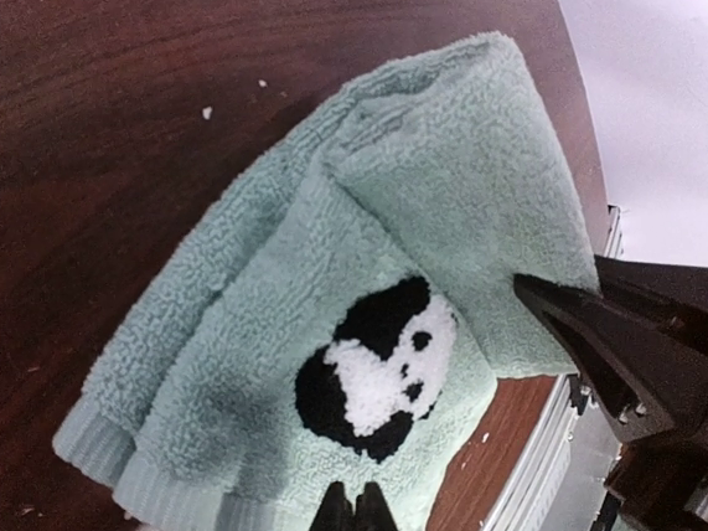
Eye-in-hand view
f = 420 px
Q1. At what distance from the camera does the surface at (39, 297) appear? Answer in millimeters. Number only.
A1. 74

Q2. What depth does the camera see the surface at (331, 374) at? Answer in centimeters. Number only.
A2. 11.3

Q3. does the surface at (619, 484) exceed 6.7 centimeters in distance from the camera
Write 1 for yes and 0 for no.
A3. 1

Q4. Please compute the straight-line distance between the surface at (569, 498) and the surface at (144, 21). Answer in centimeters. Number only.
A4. 55.8

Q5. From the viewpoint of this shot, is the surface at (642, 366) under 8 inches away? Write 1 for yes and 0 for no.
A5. 1

